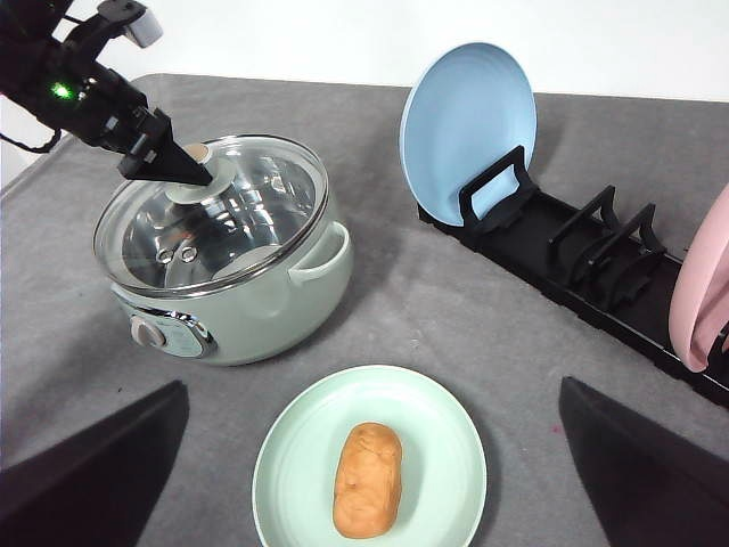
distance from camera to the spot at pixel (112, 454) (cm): 8.7
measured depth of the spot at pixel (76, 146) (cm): 92.7
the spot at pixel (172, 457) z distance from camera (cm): 10.4
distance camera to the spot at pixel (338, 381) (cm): 50.4
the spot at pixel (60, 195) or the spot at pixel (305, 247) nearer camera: spot at pixel (305, 247)
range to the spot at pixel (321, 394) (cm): 50.1
